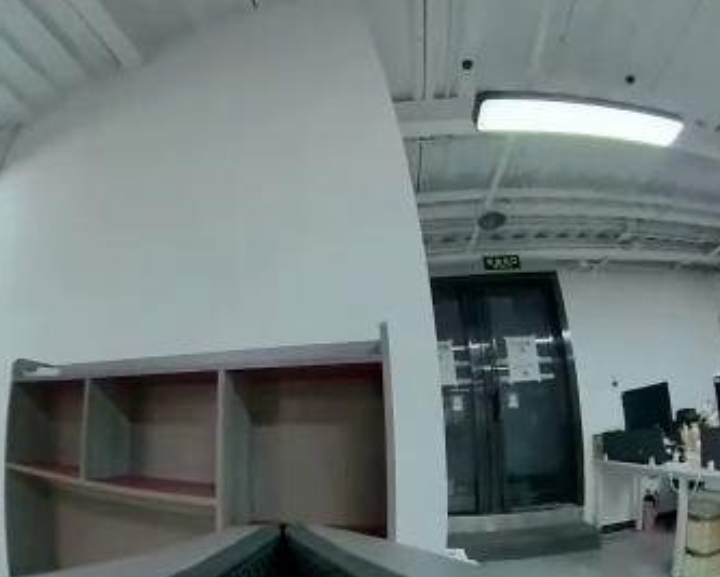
i need the depth for point (225, 264)
In metres, please. Digits only.
Answer:
0.68
What distance is point (528, 457) from the camera at, in metres? Digits only.
Answer:
2.79
Say whether point (228, 74) is located less than 0.47 m from the camera that shot this. Answer yes or no.
Answer:
no
What depth does the camera see point (59, 508) at, in metres? Digits only.
Answer:
0.45
More than 9 m between the camera and point (578, 269)? Answer yes or no.
Answer:
no
Tell me the distance from the camera to point (465, 236). In metres, please. Digits only.
Answer:
3.19
How far does the camera sit from point (448, 130), in metres? Digits only.
Answer:
1.83
